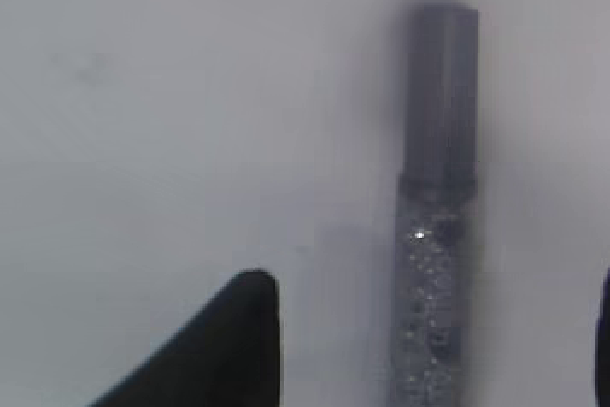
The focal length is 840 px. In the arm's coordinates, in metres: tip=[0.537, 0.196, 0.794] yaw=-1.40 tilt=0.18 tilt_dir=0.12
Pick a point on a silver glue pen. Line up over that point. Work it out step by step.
Silver glue pen: at (434, 306)
Going straight down, the gripper lands at: (440, 299)
Offset right in the picture ≈ -0.001 m
Offset up in the picture ≈ -0.001 m
Picture right, in the arm's axes = (cos(yaw), sin(yaw)) = (cos(-1.40), sin(-1.40)) = (0.170, -0.985)
Picture up, in the arm's axes = (-sin(yaw), cos(yaw)) = (0.985, 0.170)
Move = offset right × picture right + offset up × picture up = -0.001 × (0.170, -0.985) + (-0.001) × (0.985, 0.170) = (-0.001, 0.001) m
Goal = tip + move = (0.537, 0.196) + (-0.001, 0.001) = (0.536, 0.197) m
Length of the move = √((-0.001)² + 0.001²) = 0.001 m
Lined up to begin with (within 0.02 m)? 0.001 < 0.02, so yes
